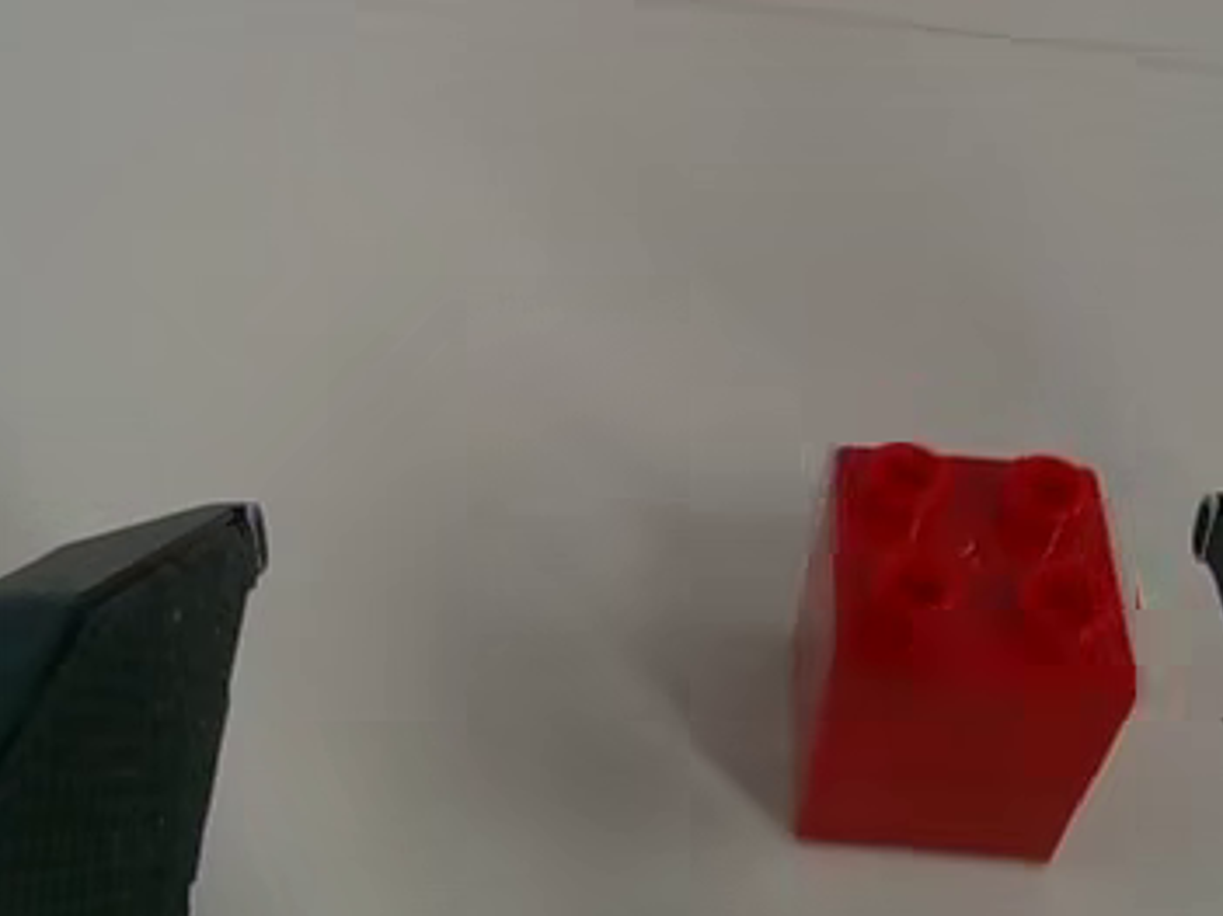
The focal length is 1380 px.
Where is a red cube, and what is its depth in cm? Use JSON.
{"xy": [963, 694], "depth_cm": 14.4}
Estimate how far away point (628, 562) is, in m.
0.199
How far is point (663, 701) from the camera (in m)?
0.183
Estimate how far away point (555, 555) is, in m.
0.199
